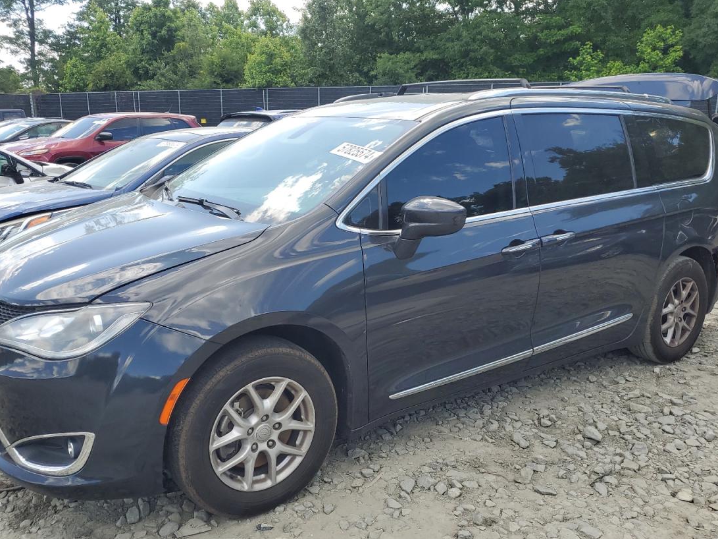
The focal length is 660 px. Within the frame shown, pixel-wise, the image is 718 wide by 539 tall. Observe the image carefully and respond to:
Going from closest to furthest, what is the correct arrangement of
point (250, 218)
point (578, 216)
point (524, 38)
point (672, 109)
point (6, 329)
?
point (6, 329), point (250, 218), point (578, 216), point (672, 109), point (524, 38)

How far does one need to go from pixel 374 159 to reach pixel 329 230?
0.46 metres

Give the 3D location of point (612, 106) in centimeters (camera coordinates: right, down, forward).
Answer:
(158, -101, 417)

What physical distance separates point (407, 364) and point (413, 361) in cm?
4

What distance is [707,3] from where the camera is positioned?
28630 millimetres

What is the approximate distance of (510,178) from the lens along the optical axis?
11.5ft

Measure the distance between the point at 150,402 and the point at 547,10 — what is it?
32957 mm

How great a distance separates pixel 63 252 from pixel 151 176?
3.43m

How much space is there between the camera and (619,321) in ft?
13.5

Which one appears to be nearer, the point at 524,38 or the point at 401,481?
the point at 401,481

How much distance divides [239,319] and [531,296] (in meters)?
1.69

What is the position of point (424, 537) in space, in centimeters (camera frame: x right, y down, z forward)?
(27, 112, 275)

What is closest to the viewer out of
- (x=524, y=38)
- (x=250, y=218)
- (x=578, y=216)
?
(x=250, y=218)

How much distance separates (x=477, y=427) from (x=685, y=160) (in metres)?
2.35

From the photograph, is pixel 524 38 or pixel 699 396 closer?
pixel 699 396

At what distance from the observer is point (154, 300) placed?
8.25 ft

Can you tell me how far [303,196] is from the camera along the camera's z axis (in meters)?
3.14

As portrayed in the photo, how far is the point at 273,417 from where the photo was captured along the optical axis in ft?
9.09

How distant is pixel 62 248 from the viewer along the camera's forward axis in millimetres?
2961

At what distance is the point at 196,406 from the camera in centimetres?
254

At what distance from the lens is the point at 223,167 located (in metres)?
3.81

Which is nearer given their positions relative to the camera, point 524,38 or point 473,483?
point 473,483

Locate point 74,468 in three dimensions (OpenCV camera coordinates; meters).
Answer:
(-1.07, 0.75, 2.45)
